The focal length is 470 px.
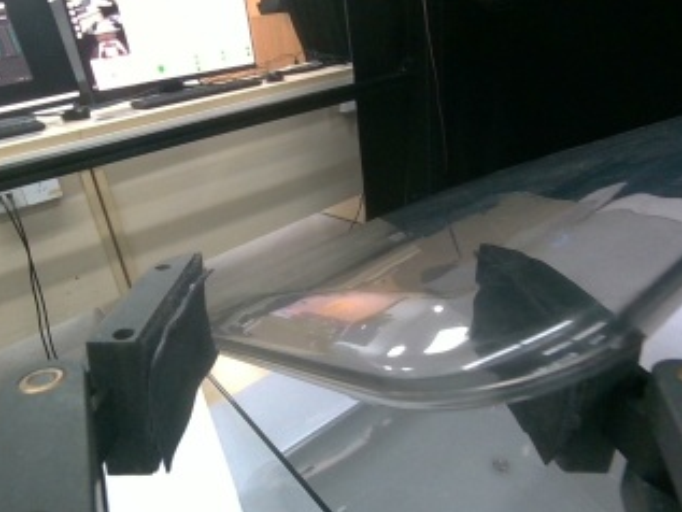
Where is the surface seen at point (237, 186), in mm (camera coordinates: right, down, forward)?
(-342, -230, 1513)

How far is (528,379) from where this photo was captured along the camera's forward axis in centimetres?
6.8

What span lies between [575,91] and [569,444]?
1272 millimetres

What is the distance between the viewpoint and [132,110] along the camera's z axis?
134.4 cm

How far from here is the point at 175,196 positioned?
138.3 cm

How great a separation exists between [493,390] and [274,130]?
1.554 meters

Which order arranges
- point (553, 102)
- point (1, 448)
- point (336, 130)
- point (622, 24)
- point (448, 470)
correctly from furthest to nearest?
point (336, 130), point (553, 102), point (622, 24), point (448, 470), point (1, 448)

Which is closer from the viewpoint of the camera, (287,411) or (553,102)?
(287,411)

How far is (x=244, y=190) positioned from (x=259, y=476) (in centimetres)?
136.4

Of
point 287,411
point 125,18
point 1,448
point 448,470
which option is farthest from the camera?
point 125,18

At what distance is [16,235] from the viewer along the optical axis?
3.575 feet

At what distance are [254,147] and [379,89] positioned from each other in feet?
1.525

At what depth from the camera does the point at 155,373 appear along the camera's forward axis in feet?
0.239

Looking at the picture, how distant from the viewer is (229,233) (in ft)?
5.079

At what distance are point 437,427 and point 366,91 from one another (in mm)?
1122

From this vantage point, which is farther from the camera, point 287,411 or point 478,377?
point 287,411

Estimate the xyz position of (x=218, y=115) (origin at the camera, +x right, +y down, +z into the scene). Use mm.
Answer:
(-270, -310, 1004)

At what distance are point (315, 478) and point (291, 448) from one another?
2.5 centimetres

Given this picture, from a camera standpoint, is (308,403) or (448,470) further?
(308,403)

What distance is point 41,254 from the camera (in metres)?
1.148

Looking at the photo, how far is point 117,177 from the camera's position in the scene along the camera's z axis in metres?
1.251

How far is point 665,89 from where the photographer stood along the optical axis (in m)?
1.011

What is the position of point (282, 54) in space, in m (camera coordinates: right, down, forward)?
(-0.241, -0.823, 1.892)
